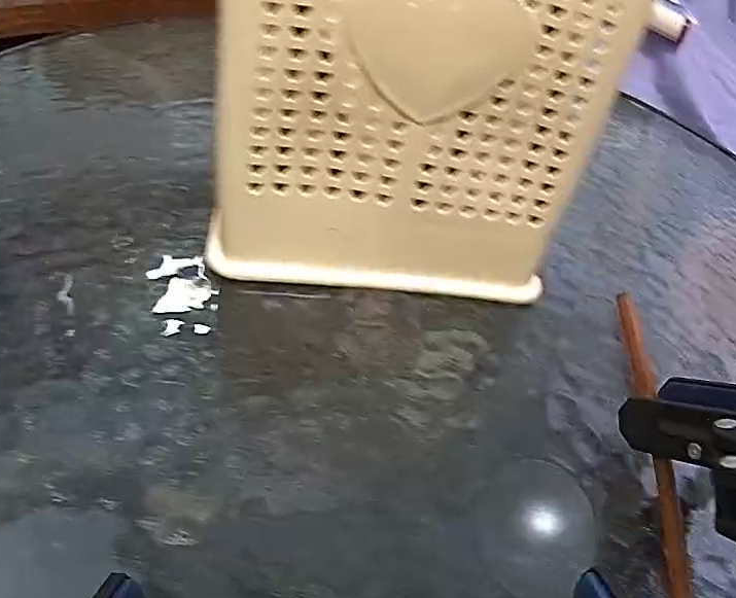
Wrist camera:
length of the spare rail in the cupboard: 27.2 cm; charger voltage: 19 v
Question: Which of the two, the spot at pixel (394, 405) or the point located at (35, 16), is further from the camera? Use a full sentence.
Answer: From the camera's viewpoint, the farther of the spot at pixel (394, 405) and the point located at (35, 16) is the point located at (35, 16).

Question: So how far away from us is the cream plastic utensil holder located at (416, 94) in this picture? Use a full sentence.
Answer: The image puts the cream plastic utensil holder located at (416, 94) at a depth of 0.194 m.

Question: How do the spot at pixel (658, 555) and the spot at pixel (77, 233) compare, which is closer to the camera? Use a full sentence.
Answer: For the spot at pixel (658, 555) versus the spot at pixel (77, 233), closer to the camera is the spot at pixel (658, 555).

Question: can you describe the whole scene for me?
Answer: a cream perforated container with a heart shape on its front is on a dark, glossy table that reflects the light. a thin brown stick lies to the right next to a black mechanical part, and there's purple fabric in the top right corner. two dark tips poke in at the bottom edge.

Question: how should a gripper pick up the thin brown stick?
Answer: close the jaws gently across its narrow width, near the middle, so it stays balanced.

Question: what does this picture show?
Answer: a cream plastic container full of small holes on a dark, shiny tabletop, with a thin brown stick off to the right.

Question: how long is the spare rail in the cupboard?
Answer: 27.2 cm

